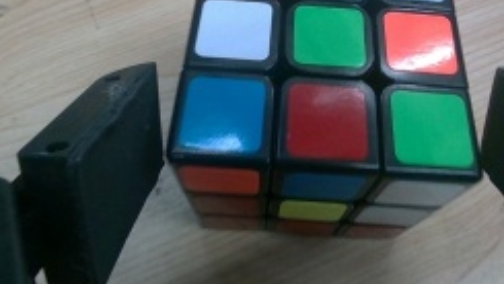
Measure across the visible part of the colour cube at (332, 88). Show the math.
True size ≈ 5.1 cm
Edge pixels: (182, 77), (468, 98)
Apparent size = sqrt((468 - 182)^2 + (98 - 77)^2) = 287 px
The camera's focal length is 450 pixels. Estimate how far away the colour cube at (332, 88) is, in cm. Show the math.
Distance = focal length * true size / apparent size = 450 * 5.1 / 287 = 8.0 cm
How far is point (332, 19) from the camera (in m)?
0.088
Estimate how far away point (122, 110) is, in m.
0.076
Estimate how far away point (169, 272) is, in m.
0.119
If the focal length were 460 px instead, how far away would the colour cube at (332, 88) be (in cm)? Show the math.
Distance = focal length * true size / apparent size = 460 * 5.1 / 287 = 8.2 cm
